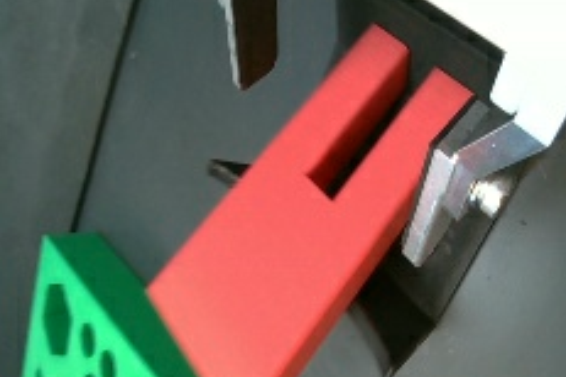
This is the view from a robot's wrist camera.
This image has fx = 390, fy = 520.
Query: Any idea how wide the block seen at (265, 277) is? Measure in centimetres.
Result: 6.6 centimetres.
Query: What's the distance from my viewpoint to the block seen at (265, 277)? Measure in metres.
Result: 0.159 metres.
